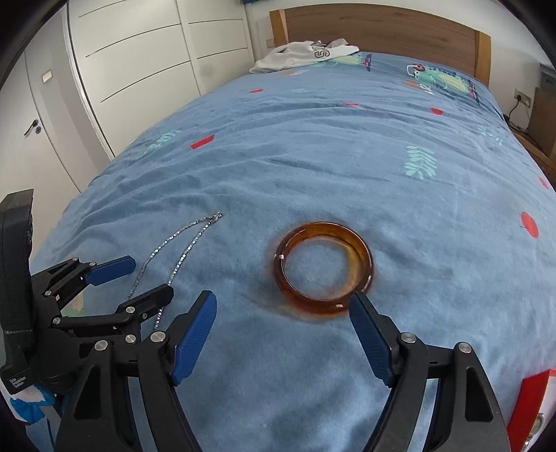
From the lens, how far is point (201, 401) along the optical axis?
0.11 m

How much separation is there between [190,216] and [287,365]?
177 mm

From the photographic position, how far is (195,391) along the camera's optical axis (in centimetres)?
11.2

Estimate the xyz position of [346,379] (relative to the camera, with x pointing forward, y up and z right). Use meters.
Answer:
(0.104, -0.086, 0.038)

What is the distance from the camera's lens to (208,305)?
101 millimetres

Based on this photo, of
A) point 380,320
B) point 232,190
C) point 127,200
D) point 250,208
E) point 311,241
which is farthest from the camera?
point 127,200

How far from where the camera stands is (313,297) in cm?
14.5

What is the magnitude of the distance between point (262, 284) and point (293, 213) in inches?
2.80

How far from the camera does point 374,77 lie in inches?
24.56

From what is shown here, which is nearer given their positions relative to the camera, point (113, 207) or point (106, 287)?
point (106, 287)

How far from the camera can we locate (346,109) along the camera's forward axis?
35.0 cm

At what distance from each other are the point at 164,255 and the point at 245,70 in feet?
6.08

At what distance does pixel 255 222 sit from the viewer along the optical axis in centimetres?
19.5

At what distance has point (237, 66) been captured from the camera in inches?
49.90

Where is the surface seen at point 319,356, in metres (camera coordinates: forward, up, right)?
(0.117, -0.074, 0.022)

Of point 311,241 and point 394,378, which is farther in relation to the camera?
point 311,241

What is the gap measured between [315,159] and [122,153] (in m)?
0.63
